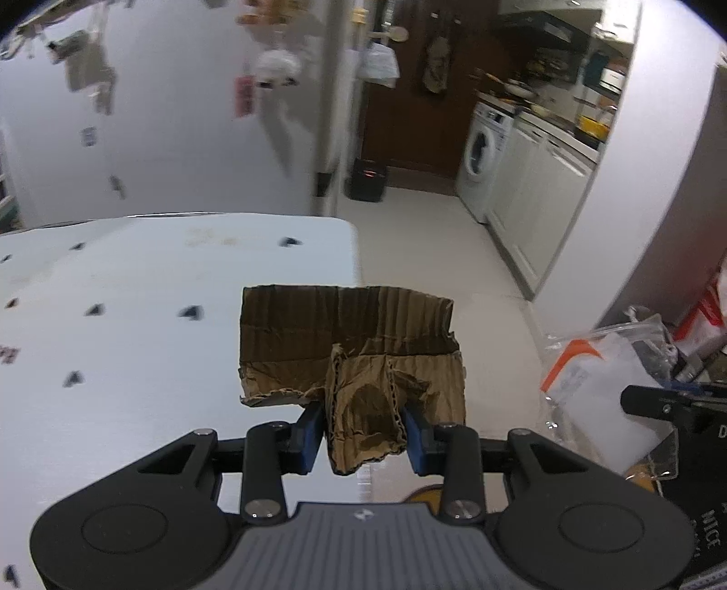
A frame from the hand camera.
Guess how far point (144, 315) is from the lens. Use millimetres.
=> 367 mm
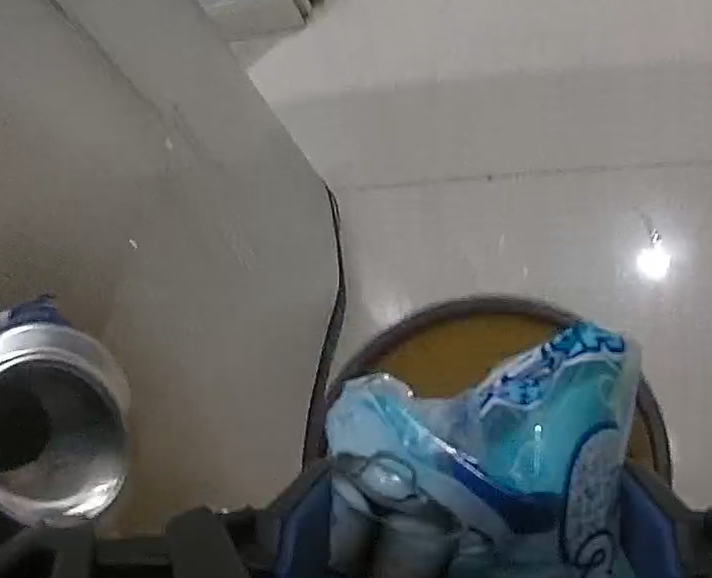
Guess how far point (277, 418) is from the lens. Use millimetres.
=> 723 mm
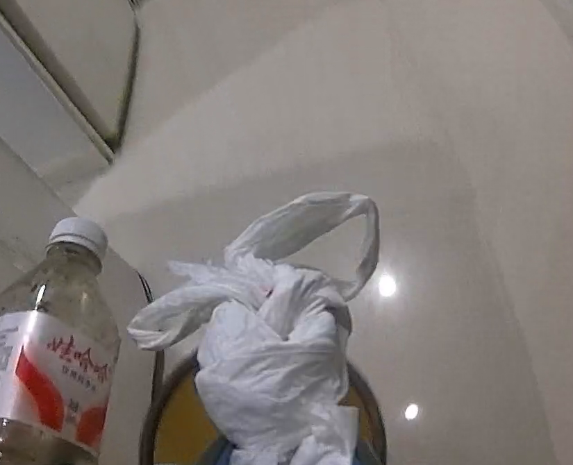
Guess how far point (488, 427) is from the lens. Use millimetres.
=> 636 mm
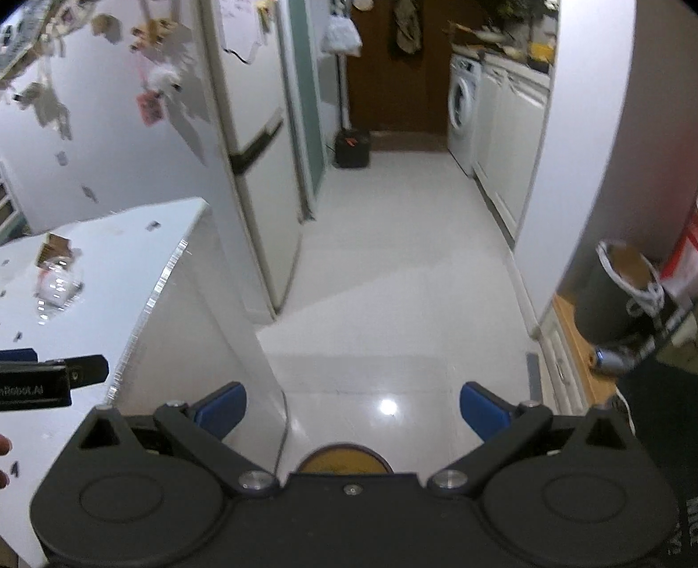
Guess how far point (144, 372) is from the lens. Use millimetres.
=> 371 mm
